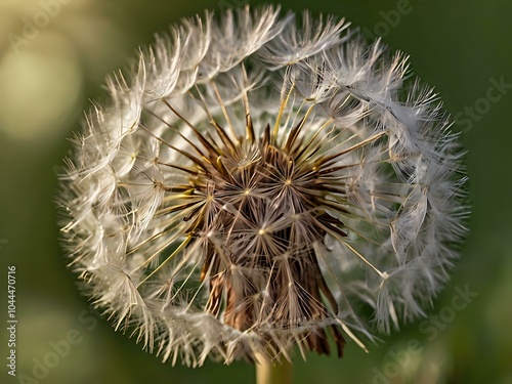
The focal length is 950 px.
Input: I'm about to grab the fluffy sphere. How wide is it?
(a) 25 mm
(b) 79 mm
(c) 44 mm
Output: (c) 44 mm
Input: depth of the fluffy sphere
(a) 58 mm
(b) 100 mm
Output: (b) 100 mm
